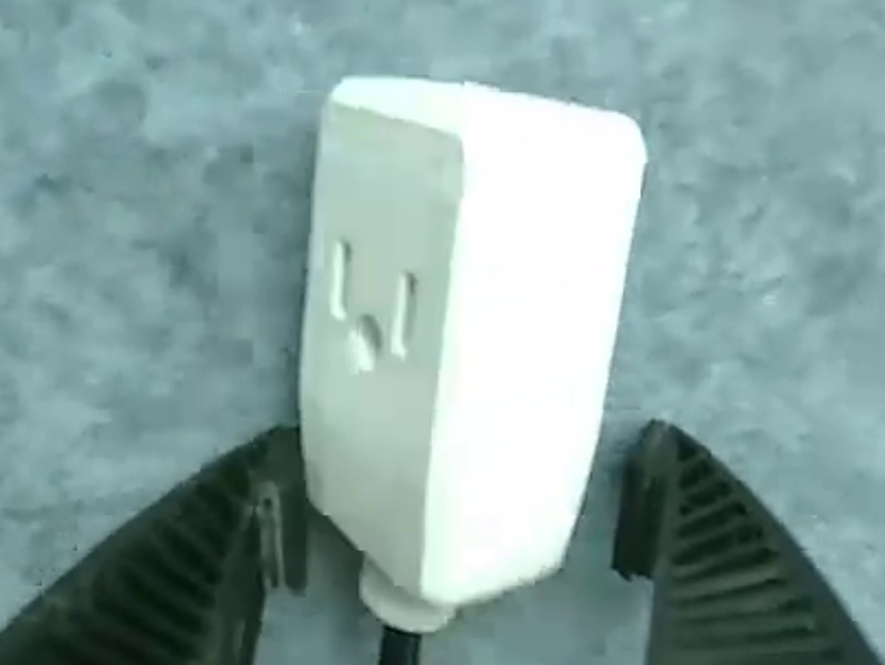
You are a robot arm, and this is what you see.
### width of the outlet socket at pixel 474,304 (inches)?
1.4 in.

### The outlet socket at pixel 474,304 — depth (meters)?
0.095 m.

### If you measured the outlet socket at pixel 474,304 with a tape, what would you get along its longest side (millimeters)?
59 mm.

